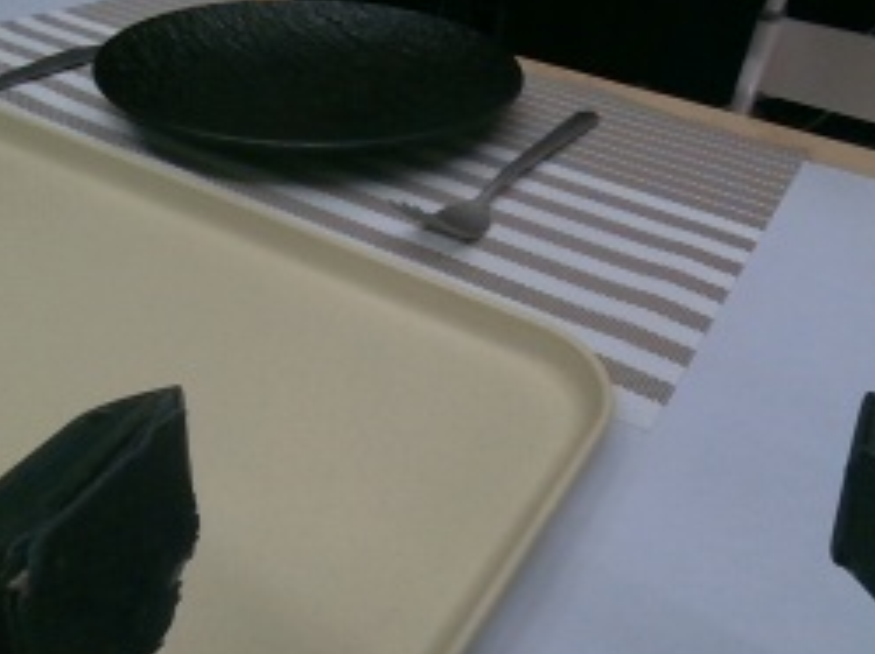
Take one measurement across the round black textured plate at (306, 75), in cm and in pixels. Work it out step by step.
Real span ≈ 20.2 cm
Edges: (96, 75), (519, 75)
Apparent span = 519 - 96 = 423 px
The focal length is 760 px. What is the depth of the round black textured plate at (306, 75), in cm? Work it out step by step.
Depth = focal length · real span / apparent span = 760 · 20.2 / 423 = 36.3 cm
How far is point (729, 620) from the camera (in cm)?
17.9
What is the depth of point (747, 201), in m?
0.347
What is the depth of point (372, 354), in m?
0.239
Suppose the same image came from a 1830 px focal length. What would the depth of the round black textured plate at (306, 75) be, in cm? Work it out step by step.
Depth = focal length · real span / apparent span = 1830 · 20.2 / 423 = 87.4 cm
